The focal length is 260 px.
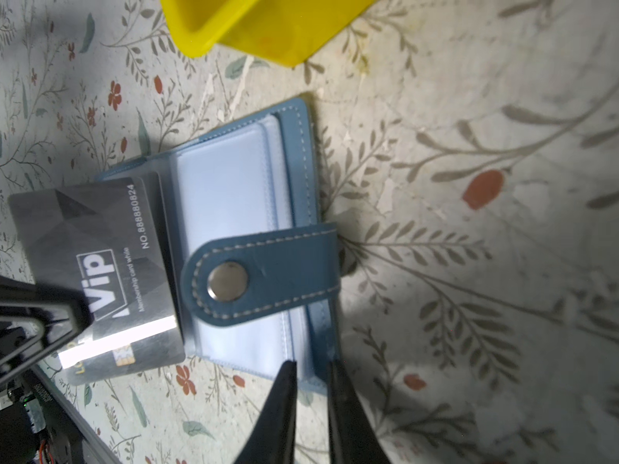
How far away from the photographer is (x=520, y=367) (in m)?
0.070

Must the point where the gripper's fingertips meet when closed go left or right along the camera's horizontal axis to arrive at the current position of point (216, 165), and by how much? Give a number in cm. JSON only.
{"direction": "left", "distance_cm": 4.2}

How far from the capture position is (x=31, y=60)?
0.756 feet

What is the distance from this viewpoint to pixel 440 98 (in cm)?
7.2

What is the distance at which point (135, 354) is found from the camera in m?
0.127

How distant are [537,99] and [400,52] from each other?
0.123 ft

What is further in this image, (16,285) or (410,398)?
(16,285)

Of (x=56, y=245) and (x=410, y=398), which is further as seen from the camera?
(x=56, y=245)

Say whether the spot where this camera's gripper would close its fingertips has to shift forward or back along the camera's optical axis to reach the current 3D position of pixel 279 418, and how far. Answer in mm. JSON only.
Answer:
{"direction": "back", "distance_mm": 27}

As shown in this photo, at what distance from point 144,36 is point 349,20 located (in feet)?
0.408

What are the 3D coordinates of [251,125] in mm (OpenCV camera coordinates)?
(-23, -39, 102)

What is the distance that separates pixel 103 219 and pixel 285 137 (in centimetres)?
9.3

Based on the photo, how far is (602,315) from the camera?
0.060m

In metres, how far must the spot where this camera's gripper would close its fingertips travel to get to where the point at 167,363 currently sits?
0.082

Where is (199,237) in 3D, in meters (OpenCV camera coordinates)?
(-0.051, 0.002, 0.122)

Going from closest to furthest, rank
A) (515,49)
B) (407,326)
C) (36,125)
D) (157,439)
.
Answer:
(515,49) < (407,326) < (157,439) < (36,125)

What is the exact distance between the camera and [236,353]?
0.394 feet

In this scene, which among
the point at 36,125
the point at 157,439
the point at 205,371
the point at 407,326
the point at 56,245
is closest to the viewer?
the point at 407,326

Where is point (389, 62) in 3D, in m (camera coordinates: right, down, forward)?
(0.024, -0.048, 0.078)

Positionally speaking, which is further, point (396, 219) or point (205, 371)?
point (205, 371)

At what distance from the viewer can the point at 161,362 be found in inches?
5.12

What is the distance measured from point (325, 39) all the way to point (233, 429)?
17.1 cm

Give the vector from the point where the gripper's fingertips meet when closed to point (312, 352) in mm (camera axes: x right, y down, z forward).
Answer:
(-1, -7, 3)

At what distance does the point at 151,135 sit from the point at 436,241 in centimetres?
15.4

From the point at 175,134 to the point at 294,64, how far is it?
7.9cm

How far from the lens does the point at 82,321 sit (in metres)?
0.118

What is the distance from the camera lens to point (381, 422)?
9.4 cm
